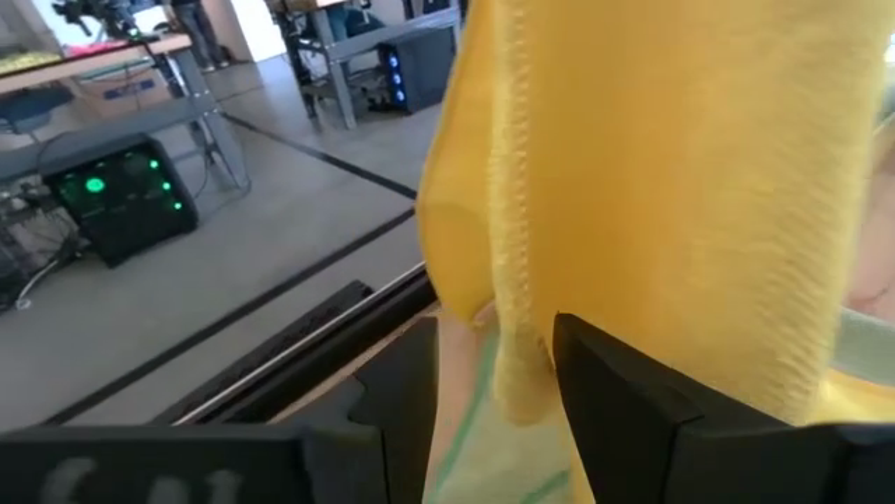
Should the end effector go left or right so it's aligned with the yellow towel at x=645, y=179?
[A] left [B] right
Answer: [B]
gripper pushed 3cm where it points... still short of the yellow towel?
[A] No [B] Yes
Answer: [A]
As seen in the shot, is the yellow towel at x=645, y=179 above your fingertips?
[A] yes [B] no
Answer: [A]
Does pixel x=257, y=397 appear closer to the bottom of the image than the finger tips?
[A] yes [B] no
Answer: [A]
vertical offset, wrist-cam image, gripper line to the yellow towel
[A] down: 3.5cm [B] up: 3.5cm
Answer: [B]
